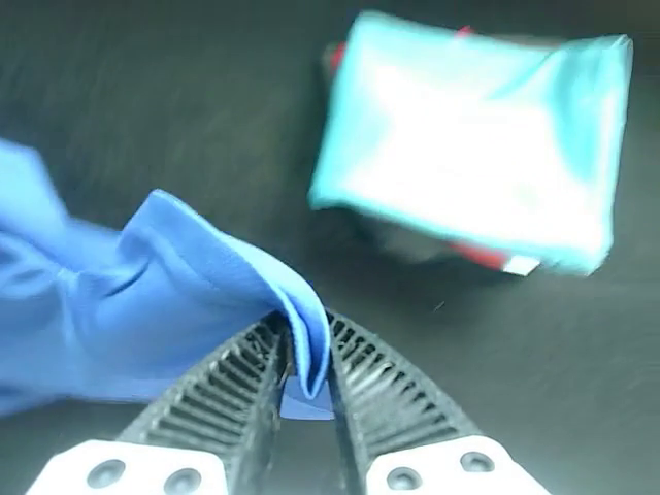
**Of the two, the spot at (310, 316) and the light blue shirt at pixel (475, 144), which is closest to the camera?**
The closer one is the spot at (310, 316).

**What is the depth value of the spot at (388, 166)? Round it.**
Somewhere near 24 centimeters.

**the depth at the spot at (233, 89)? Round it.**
It's roughly 30 centimeters from the lens.

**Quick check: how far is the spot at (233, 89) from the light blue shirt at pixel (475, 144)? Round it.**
The distance is about 16 centimeters.

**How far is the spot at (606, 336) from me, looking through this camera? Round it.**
Somewhere near 33 centimeters.

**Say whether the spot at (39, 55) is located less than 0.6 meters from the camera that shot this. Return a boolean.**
true

